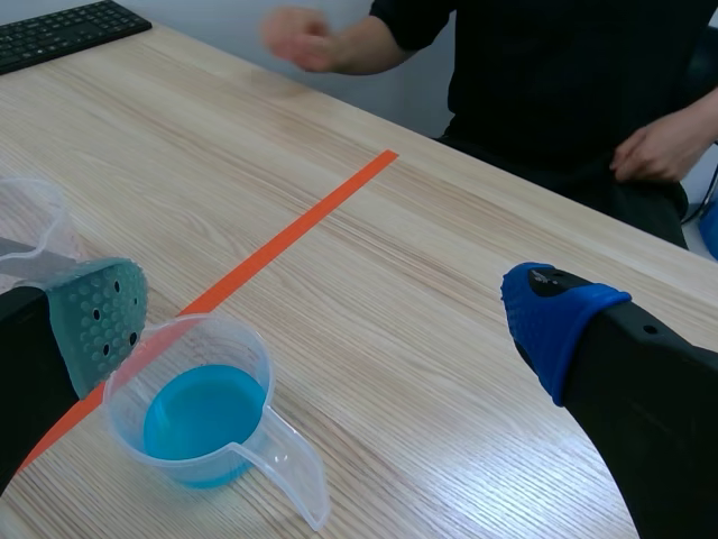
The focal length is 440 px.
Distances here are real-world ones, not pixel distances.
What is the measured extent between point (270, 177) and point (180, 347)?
276 millimetres

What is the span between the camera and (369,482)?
0.304 m

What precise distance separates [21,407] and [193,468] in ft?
0.572

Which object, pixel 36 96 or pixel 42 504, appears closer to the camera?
pixel 42 504

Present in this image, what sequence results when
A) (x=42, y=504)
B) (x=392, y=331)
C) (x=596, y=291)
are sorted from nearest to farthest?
1. (x=596, y=291)
2. (x=42, y=504)
3. (x=392, y=331)

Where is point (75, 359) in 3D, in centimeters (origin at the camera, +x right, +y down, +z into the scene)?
(-5.9, 1.9, 8.8)

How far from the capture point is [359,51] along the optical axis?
703 millimetres

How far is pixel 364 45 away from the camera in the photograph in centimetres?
70.6

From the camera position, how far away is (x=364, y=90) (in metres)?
1.027

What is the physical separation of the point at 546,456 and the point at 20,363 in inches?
13.48

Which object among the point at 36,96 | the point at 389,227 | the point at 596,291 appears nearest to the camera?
the point at 596,291

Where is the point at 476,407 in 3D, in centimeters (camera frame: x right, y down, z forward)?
(8.8, 11.2, 34.9)

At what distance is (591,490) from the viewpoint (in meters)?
0.314

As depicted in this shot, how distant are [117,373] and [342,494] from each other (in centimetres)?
16.5

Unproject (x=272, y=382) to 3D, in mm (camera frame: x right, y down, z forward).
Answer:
(-55, 68, 257)

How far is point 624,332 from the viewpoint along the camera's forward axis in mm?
75

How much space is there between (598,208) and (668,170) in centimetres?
11.1

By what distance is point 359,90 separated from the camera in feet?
3.364

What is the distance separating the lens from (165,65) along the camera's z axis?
0.675 metres

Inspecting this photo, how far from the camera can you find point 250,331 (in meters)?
0.271

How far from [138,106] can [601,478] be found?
0.670m

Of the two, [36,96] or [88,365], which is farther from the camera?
[36,96]

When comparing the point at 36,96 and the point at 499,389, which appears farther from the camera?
the point at 36,96
